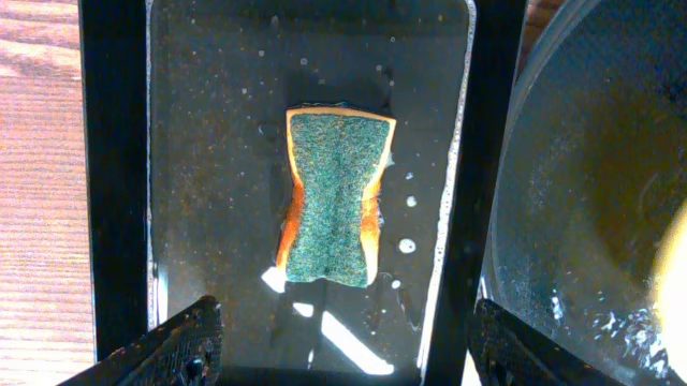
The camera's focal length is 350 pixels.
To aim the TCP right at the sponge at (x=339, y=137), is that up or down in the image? Up, in the camera frame.
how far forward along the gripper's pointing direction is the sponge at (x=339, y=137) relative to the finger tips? Approximately 9.0 cm.
